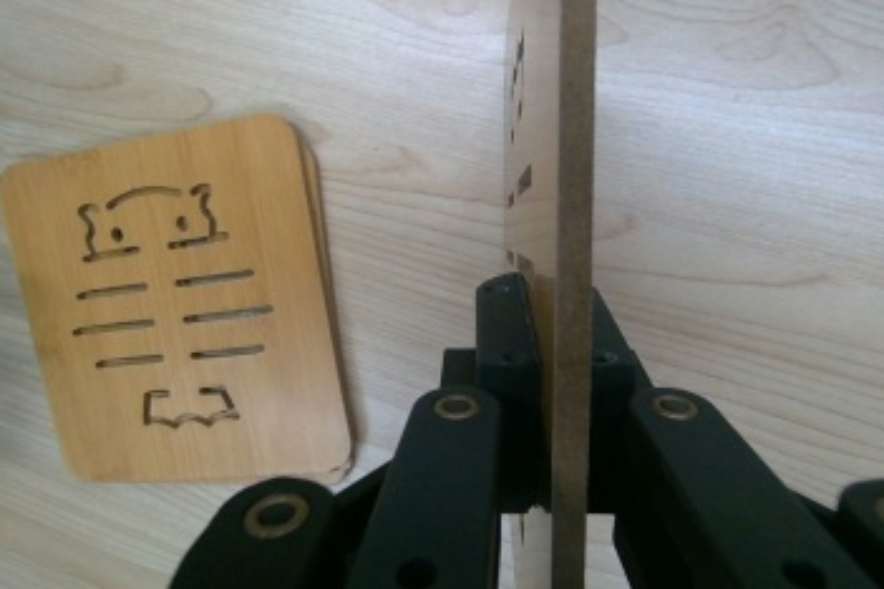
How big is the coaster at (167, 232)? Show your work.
True span ~ 13.9 cm
Edges: (149, 140), (217, 478)
Span in the image = sqrt((217 - 149)**2 + (478 - 140)**2) = 345 px
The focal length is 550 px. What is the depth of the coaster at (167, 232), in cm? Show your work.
Distance from the camera = focal length * true span / span in the image = 550 * 13.9 / 345 = 22.2 cm
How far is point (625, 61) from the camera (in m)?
0.183
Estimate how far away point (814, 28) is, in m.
0.171
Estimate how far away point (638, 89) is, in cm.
18.3
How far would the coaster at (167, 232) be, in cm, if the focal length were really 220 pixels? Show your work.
Distance from the camera = focal length * true span / span in the image = 220 * 13.9 / 345 = 8.9 cm
